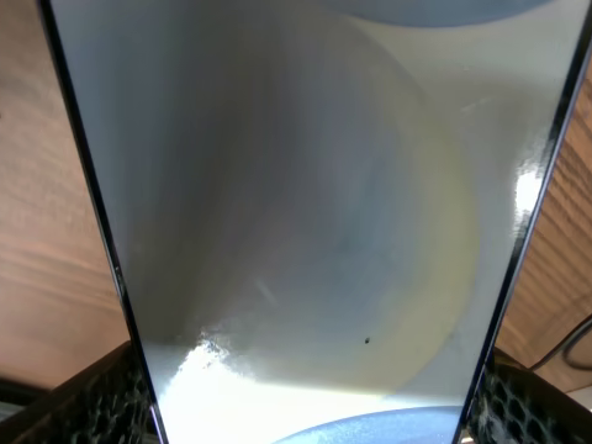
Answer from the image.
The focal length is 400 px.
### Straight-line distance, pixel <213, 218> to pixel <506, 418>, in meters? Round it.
~0.07 m.

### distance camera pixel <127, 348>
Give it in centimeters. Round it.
~9 cm.

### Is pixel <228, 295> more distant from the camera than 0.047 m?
Yes.

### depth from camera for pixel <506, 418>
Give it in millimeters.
~76 mm.

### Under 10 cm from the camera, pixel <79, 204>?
No.

